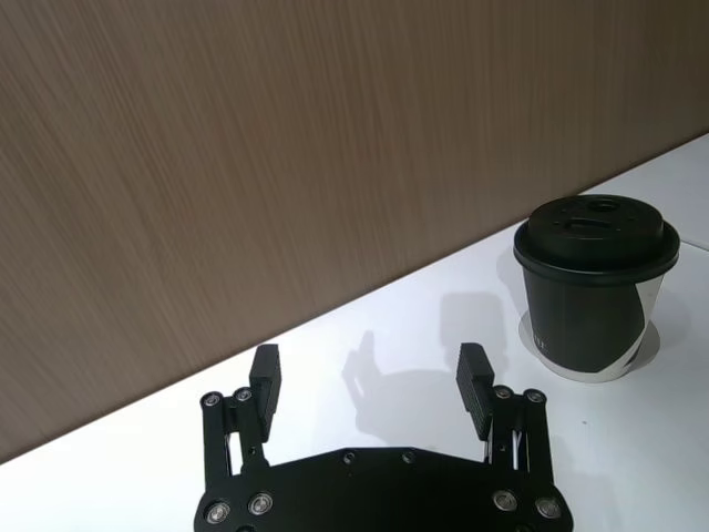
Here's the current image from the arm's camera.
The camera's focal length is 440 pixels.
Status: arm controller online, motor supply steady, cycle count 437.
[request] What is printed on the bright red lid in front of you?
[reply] The lid in view is black, not bright red.
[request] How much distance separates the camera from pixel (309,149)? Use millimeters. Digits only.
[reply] 345
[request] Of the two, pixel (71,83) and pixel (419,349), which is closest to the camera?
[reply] pixel (71,83)
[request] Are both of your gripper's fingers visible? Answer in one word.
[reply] Yes
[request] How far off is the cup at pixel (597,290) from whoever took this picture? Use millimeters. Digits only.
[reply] 233
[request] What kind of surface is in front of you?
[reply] It is a smooth white tabletop beside a brown wood-grain panel.
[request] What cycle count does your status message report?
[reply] The status message reports a cycle count of 437.
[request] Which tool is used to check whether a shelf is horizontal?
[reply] A spirit level
